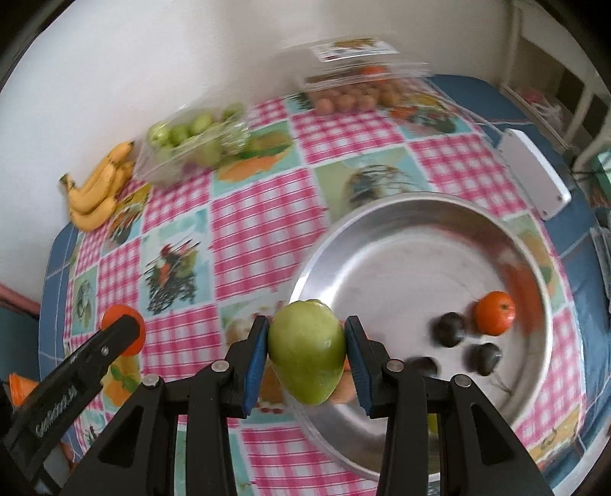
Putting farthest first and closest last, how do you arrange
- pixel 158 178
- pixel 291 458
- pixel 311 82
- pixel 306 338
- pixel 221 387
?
pixel 158 178 → pixel 311 82 → pixel 291 458 → pixel 306 338 → pixel 221 387

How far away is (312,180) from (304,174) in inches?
0.52

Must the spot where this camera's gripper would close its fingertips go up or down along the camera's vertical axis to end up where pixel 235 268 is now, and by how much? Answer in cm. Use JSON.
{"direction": "up", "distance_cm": 3.0}

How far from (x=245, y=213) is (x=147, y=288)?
15.4 cm

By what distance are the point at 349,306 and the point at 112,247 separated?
0.36 m

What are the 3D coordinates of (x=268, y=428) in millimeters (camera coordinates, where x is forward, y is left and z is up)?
(160, 30, -141)

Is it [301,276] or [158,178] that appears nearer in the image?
[301,276]

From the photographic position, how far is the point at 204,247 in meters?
0.24

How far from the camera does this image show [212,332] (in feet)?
0.66

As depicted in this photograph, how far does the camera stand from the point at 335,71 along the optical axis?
19.7 cm

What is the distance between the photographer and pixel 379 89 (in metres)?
0.25

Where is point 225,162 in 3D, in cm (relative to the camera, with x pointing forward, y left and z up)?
(28.0, 10.4, 13.3)

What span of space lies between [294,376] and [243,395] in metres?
0.04

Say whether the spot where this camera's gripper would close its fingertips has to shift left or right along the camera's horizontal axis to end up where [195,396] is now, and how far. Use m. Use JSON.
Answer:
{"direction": "left", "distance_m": 0.035}

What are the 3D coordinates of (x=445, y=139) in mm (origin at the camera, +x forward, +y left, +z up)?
(221, -175, 152)

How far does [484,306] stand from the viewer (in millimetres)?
140

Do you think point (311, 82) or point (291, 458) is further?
point (311, 82)

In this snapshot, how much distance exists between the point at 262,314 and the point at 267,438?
0.11m

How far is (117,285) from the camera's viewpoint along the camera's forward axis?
25.3 centimetres

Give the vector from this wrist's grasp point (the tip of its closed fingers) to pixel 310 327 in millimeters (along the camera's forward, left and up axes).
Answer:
(-31, -2, 8)

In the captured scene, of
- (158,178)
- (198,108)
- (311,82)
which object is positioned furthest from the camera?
(198,108)

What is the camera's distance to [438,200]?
0.17 m

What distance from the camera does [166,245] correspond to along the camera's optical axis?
252mm

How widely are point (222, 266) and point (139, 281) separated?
131mm

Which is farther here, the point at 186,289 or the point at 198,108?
the point at 198,108

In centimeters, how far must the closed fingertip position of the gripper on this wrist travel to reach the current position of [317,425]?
7.6

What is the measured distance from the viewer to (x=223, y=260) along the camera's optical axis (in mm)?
226
